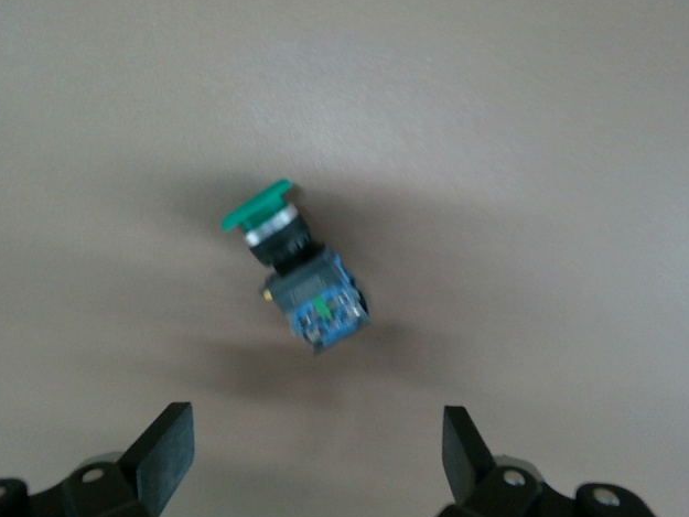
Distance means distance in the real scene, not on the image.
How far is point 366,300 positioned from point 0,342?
0.664 feet

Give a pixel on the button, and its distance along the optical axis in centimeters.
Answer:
(298, 270), 19.8 centimeters

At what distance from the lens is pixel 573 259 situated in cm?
22.3

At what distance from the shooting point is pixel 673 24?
7.85 inches

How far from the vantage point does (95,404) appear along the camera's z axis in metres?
0.242

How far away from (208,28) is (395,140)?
0.103m

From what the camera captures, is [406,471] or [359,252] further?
[406,471]

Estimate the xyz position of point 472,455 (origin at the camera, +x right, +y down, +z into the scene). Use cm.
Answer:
(3.5, 5.4, 11.5)

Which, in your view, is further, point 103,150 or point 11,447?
point 11,447

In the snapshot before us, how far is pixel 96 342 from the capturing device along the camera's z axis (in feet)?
0.768

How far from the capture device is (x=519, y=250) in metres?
0.222

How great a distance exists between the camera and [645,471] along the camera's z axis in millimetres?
247

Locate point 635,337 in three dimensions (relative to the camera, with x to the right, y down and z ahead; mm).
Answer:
(161, 44, 231)

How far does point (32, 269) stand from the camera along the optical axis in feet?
0.742

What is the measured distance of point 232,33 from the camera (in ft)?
0.664

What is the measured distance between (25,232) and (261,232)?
13.2cm

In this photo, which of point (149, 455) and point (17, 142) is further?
point (17, 142)

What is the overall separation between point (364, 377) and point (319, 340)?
48 millimetres
